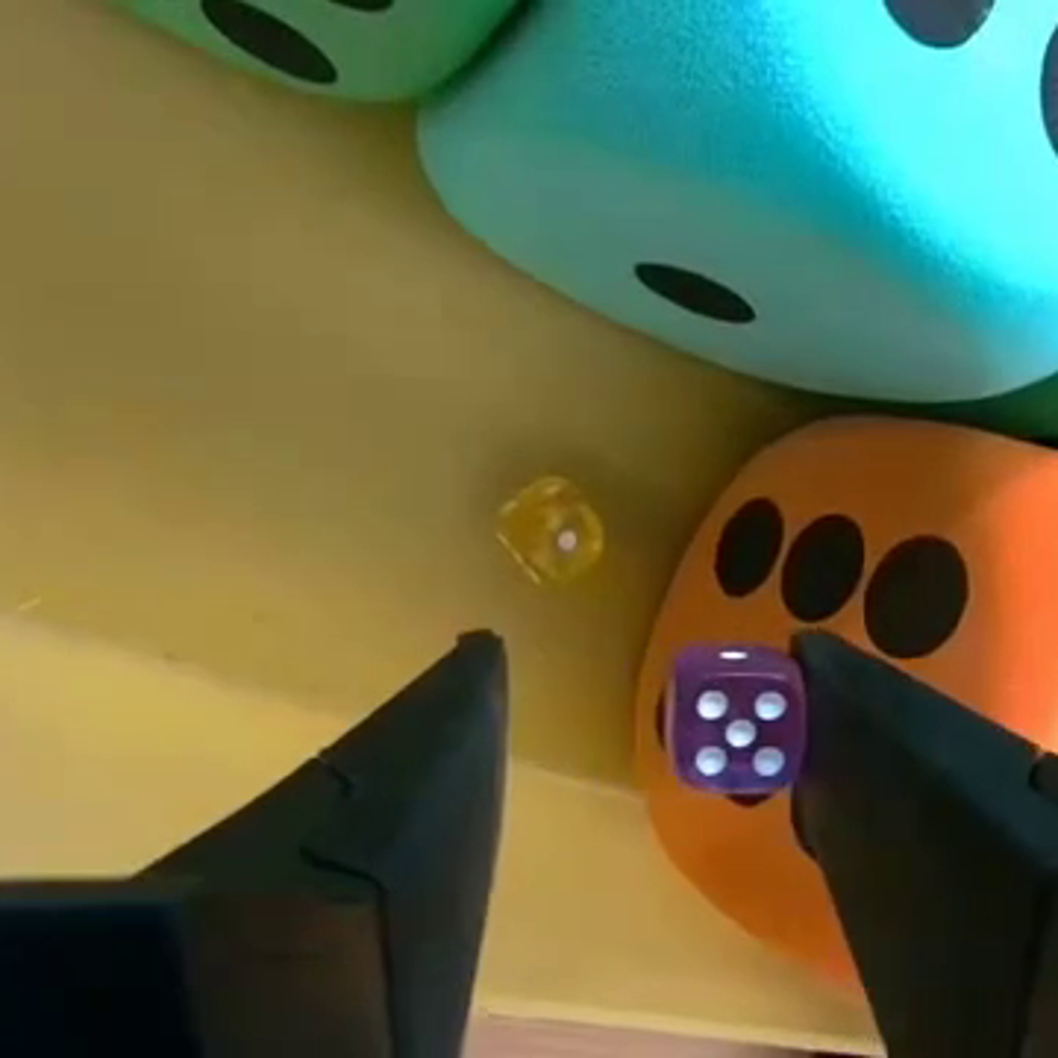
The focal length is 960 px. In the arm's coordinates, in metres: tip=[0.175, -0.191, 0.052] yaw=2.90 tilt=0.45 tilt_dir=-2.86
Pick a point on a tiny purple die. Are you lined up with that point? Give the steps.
Tiny purple die: pixel (736, 689)
Spot straight below the gripper: (670, 687)
Error right in the picture ≈ 0.001 m
Error up in the picture ≈ 0.002 m
Picture right, in the arm's axes = (cos(yaw), sin(yaw)) = (cos(2.90), sin(2.90)) = (-0.971, 0.239)
Picture up, in the arm's axes = (-sin(yaw), cos(yaw)) = (-0.239, -0.971)
Move = error right * picture right + error up * picture up = 0.001 * (-0.971, 0.239) + 0.002 * (-0.239, -0.971) = (-0.001, -0.002) m
Target = tip + move = (0.175, -0.191) + (-0.001, -0.002) = (0.174, -0.193) m
Distance to move = sqrt((-0.001)^2 + (-0.002)^2) = 0.002 m
Lined up (within 0.02 m)? 0.002 < 0.02, so yes
